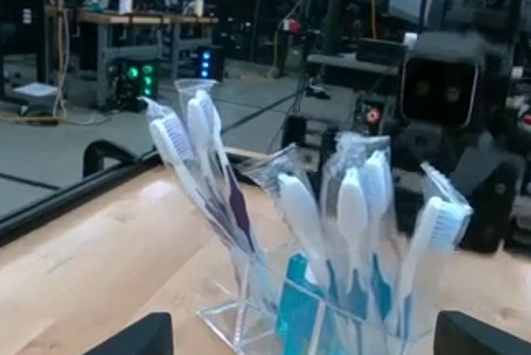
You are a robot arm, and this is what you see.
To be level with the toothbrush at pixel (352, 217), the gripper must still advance 16.2 centimeters.
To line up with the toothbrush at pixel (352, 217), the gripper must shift right.
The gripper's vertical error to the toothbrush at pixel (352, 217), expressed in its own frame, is 2.8 centimeters down.
